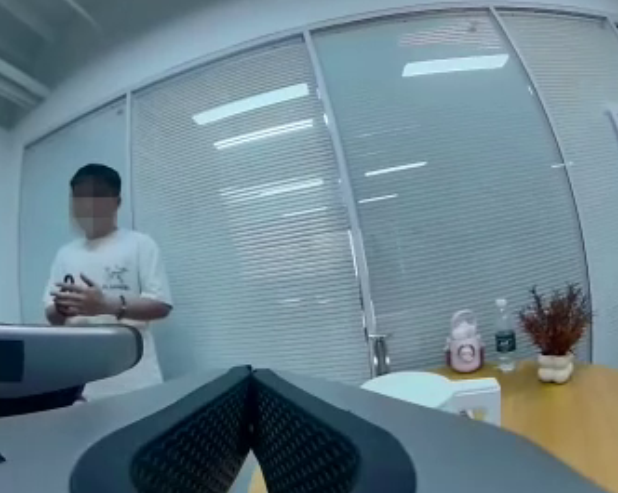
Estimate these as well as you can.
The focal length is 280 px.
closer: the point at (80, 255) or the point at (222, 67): the point at (80, 255)
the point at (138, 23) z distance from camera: 131.9 centimetres
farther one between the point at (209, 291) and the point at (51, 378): the point at (209, 291)
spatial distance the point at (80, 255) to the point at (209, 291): 56.0 centimetres
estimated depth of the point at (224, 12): 127.1 centimetres
